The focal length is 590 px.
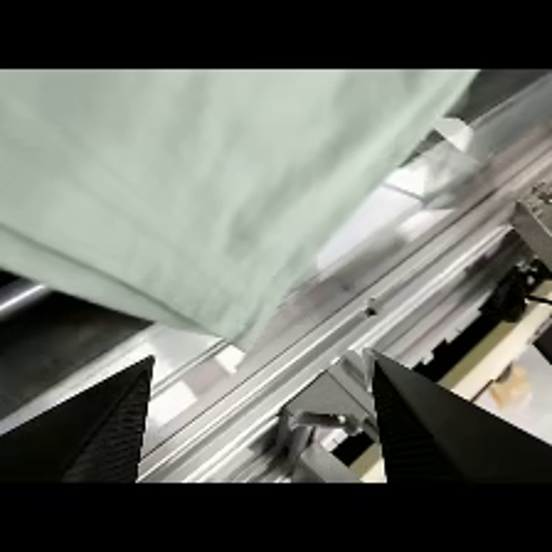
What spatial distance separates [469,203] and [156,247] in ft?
0.822

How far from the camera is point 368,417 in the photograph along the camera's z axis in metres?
0.282

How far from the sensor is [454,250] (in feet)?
1.166

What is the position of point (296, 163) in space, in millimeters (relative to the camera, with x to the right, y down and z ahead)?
(13, -39, 192)

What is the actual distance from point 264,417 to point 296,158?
0.452 ft

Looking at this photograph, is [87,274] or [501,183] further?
[501,183]

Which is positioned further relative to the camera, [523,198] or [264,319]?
[523,198]

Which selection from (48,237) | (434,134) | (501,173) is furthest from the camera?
(501,173)

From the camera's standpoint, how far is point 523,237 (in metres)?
0.367

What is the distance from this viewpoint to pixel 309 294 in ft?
0.898

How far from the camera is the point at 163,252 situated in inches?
6.78

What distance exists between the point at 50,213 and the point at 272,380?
0.557 ft

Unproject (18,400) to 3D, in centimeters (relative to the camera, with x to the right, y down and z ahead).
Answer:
(-6.7, 3.3, 16.7)

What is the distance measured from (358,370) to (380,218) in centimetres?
8.1

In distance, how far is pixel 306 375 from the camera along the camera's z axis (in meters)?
0.291

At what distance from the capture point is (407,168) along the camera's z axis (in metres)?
0.243

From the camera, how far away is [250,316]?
234mm

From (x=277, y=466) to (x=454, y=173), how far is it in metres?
0.205

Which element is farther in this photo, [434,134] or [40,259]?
[434,134]

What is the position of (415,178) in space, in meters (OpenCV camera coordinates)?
(0.068, -0.046, 0.256)

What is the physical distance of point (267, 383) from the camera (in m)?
0.285

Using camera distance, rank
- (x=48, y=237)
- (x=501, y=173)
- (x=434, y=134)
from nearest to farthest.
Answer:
(x=48, y=237)
(x=434, y=134)
(x=501, y=173)

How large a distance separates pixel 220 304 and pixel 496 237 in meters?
0.236
